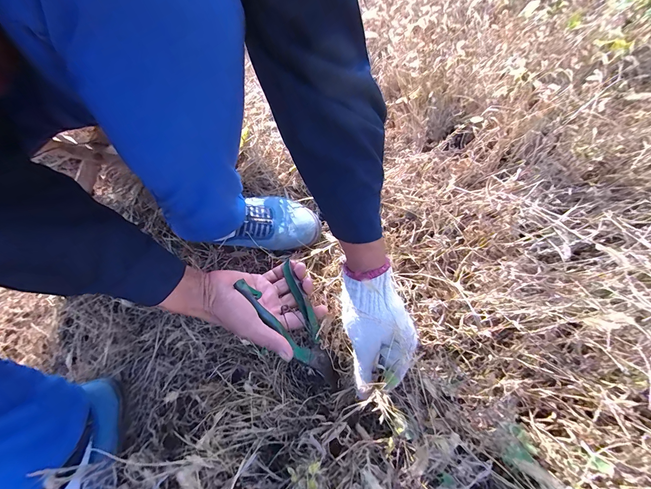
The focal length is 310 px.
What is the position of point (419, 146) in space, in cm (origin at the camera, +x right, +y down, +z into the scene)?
(18.4, -19.2, 60.4)

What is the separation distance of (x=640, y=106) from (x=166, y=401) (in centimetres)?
85.5

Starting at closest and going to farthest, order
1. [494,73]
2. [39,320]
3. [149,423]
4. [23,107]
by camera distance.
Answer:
[23,107]
[149,423]
[39,320]
[494,73]

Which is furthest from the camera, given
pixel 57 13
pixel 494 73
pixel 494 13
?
pixel 494 13

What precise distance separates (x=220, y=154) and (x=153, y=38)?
0.112 metres

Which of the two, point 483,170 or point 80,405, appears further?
point 483,170

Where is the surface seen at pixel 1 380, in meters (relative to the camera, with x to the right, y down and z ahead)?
(-0.287, 0.120, 0.267)

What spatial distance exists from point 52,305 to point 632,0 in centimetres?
118.9

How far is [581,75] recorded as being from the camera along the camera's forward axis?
0.600 m

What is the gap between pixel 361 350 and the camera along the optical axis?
32.9 centimetres

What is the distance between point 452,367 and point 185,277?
1.143 ft

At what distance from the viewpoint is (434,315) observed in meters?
0.425

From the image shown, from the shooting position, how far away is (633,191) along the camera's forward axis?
0.468 meters

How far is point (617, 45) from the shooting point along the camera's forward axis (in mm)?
605

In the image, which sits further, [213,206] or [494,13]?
[494,13]

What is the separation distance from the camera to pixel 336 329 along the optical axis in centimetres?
41.1

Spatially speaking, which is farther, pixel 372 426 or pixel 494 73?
pixel 494 73

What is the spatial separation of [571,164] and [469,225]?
194 millimetres

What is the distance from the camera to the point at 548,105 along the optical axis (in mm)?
475

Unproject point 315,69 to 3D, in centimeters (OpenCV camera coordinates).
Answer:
(-0.8, -14.2, 24.6)

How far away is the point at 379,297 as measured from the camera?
31.8 centimetres

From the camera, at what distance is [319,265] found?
0.488m

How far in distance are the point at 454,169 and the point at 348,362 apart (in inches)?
15.09
